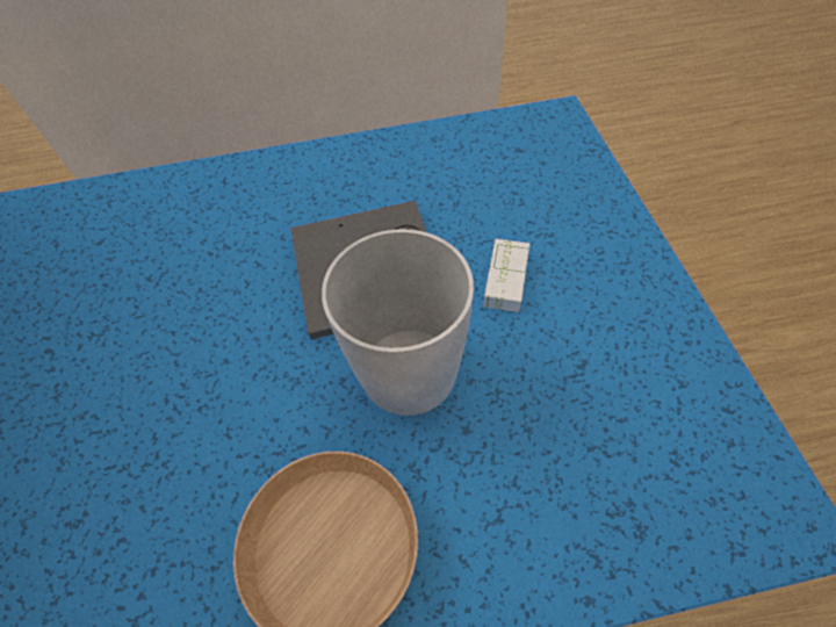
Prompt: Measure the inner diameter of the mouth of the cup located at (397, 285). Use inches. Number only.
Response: 4

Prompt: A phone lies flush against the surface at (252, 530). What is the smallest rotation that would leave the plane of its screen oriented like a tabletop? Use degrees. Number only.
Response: 75

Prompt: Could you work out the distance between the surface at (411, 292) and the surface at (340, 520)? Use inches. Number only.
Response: 7

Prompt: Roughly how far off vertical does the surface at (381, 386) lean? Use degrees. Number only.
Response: 5

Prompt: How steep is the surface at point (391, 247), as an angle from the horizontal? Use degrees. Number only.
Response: 88

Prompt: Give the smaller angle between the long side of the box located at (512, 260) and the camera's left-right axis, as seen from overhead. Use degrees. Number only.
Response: 77

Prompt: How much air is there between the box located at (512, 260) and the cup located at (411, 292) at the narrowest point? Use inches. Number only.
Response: 2

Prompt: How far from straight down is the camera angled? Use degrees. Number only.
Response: 34

